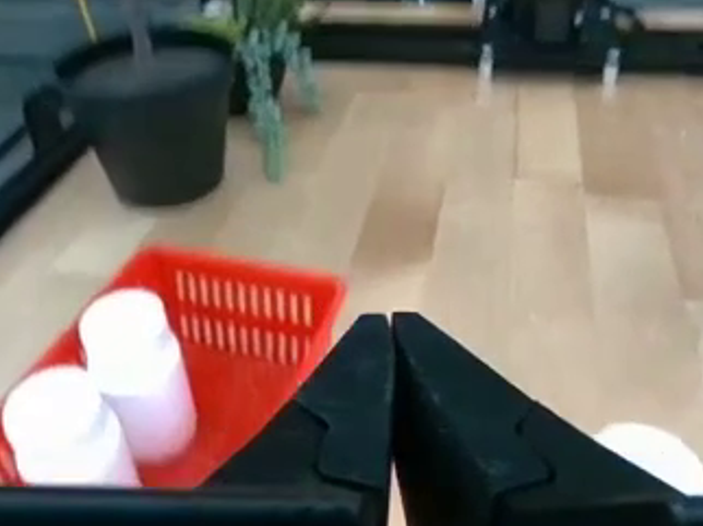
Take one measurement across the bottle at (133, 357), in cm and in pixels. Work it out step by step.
Actual size ≈ 8.0 cm
Opposite edges: (108, 293), (174, 457)
Size in the image = √((174 − 108)² + (457 − 293)²) = 177 px
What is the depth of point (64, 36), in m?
3.23
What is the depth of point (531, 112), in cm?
57.9
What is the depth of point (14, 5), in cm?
365.3
